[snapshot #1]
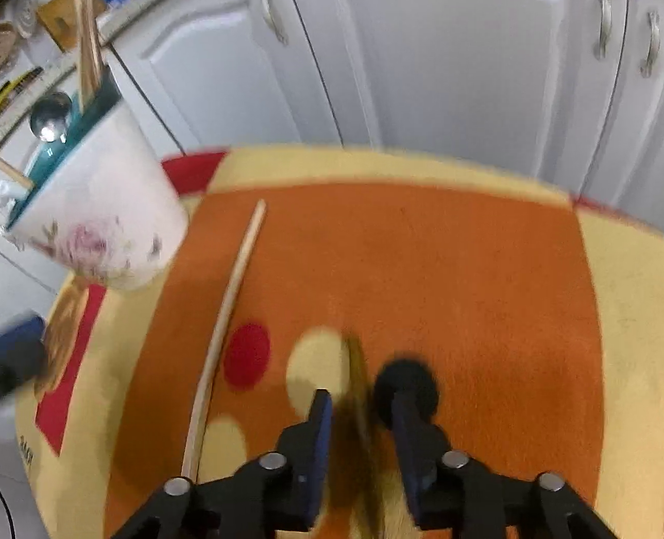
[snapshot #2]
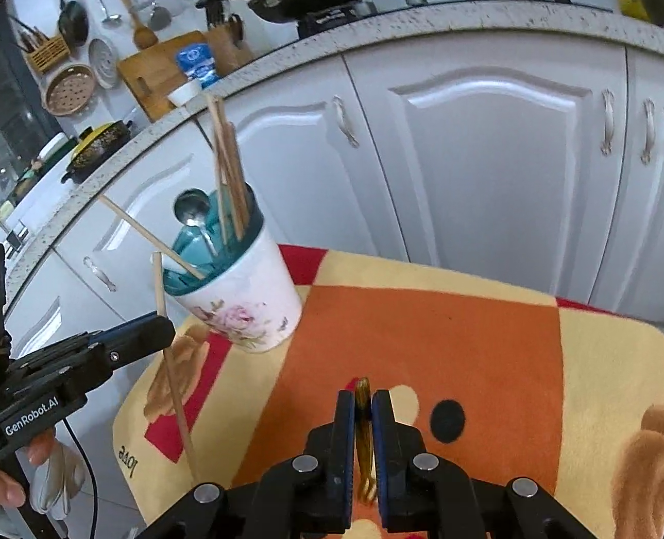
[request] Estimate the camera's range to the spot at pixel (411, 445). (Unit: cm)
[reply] 8.0 cm, roughly.
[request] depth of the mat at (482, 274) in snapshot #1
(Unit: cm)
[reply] Roughly 13.6 cm.
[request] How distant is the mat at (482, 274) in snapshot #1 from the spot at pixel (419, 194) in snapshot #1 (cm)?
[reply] Straight line: 6.2 cm.
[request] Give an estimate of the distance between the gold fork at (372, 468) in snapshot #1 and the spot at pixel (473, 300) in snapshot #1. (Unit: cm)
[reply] Close to 8.4 cm.
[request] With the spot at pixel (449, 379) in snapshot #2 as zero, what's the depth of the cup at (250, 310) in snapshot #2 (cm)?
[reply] The cup at (250, 310) in snapshot #2 is 5.3 cm farther back.
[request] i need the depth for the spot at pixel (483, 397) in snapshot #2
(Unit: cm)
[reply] That's 20.4 cm.
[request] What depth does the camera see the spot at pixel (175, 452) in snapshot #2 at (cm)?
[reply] It's 26.7 cm away.
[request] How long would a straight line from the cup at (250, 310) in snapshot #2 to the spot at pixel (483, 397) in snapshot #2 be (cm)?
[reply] approx 21.0 cm
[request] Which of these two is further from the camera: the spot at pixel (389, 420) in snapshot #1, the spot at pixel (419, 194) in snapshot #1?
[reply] I think the spot at pixel (419, 194) in snapshot #1.
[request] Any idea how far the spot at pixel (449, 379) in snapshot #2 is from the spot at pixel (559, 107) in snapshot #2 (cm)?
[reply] Approximately 42.0 cm.
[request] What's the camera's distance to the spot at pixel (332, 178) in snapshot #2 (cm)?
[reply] Maybe 67.9 cm.
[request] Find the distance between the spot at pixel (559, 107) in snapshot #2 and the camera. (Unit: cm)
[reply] I'd estimate 33.0 cm.
